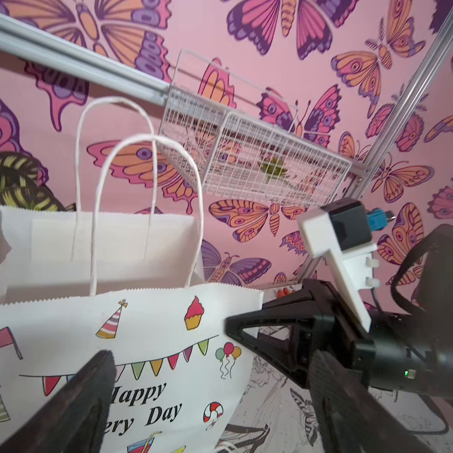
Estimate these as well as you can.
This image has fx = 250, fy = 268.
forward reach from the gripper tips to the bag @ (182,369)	3 inches
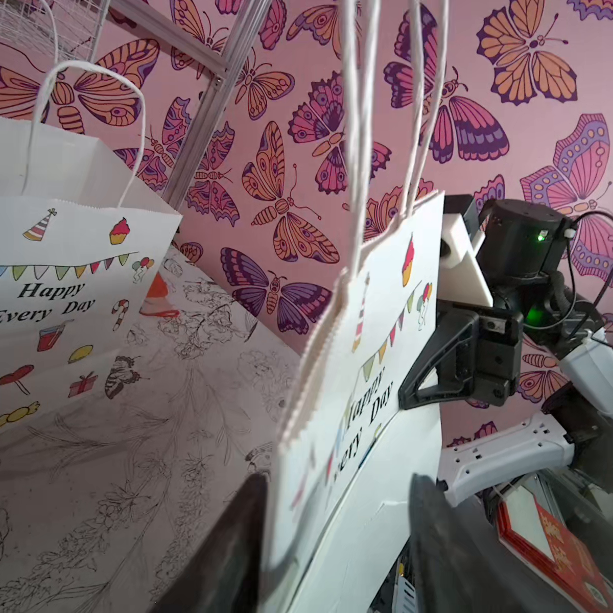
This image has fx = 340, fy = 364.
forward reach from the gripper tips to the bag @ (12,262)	7 inches
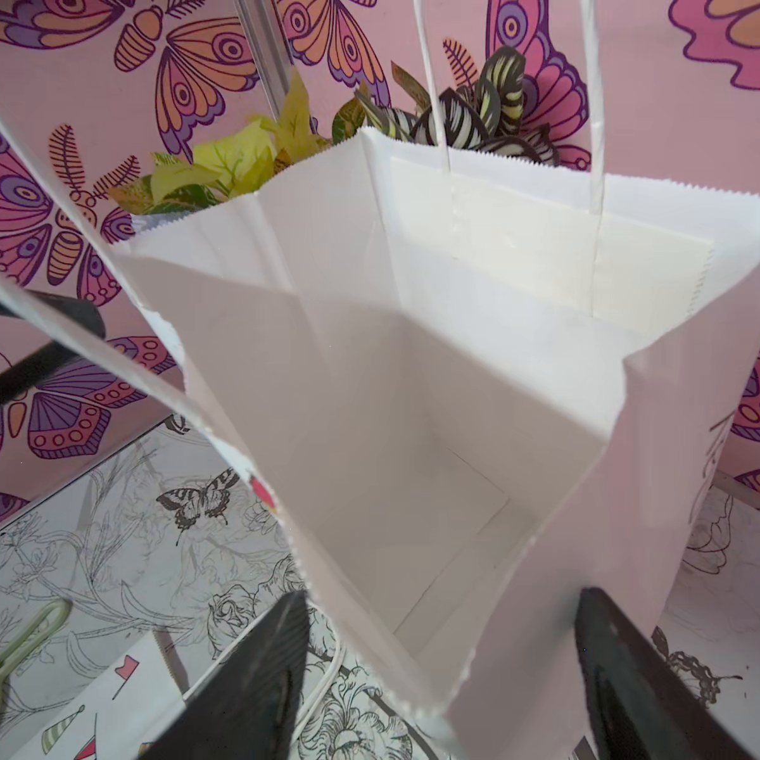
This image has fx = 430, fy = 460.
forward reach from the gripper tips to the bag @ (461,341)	7 inches
